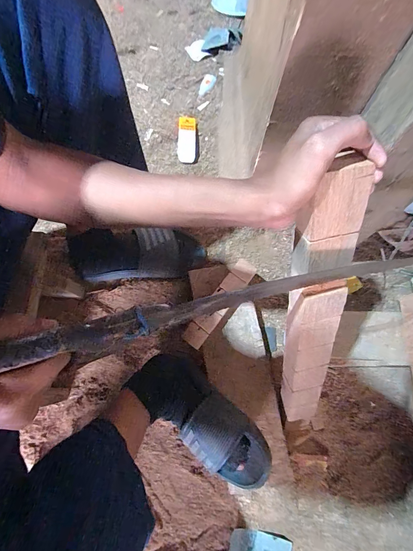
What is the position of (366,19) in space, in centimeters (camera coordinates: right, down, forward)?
(17.1, -27.1, 31.0)

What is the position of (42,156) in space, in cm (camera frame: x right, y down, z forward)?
(-15.1, -11.0, 27.5)

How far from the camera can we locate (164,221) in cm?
28.3

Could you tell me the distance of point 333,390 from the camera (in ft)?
1.847

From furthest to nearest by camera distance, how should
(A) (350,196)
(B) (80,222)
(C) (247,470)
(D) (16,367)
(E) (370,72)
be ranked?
(C) (247,470) > (E) (370,72) > (B) (80,222) > (A) (350,196) > (D) (16,367)

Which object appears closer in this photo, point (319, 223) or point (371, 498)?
point (319, 223)

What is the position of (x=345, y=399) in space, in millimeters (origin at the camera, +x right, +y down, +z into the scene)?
(279, 250, 559)

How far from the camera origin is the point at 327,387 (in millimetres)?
565

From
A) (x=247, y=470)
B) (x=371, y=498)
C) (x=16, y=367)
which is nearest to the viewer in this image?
(x=16, y=367)

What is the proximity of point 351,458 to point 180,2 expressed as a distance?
1325 mm

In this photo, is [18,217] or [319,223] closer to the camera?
[319,223]

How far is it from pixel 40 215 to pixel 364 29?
15.79 inches

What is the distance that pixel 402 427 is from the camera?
1.741 feet

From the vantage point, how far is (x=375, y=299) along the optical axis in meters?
0.599

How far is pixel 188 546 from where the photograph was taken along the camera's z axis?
0.493m

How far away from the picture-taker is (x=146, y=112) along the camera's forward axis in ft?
2.482

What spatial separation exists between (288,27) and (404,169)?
217 millimetres

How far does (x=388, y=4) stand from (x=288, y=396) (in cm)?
50.0

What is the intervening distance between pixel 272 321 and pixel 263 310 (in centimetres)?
3.0

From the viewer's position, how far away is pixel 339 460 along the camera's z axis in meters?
0.526

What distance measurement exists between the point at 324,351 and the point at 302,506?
0.348 meters

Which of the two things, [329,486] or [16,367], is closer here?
[16,367]

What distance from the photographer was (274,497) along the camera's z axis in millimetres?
512
